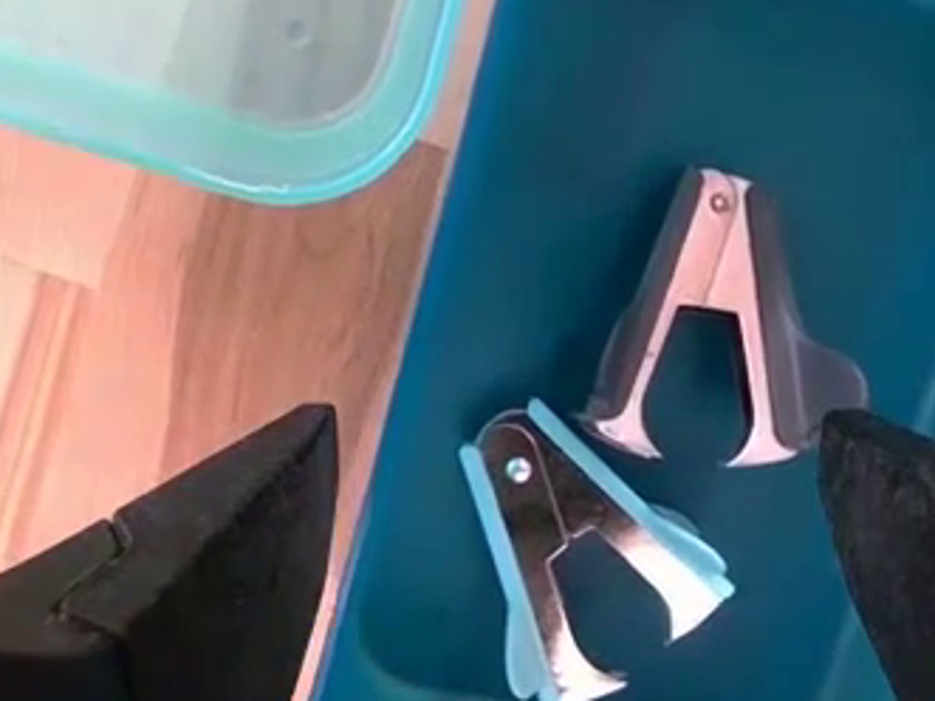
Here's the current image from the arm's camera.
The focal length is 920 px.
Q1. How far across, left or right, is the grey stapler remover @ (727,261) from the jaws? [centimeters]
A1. Probably 3.2 centimeters right.

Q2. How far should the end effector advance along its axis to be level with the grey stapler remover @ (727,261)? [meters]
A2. 0.069 meters from the fingertips.

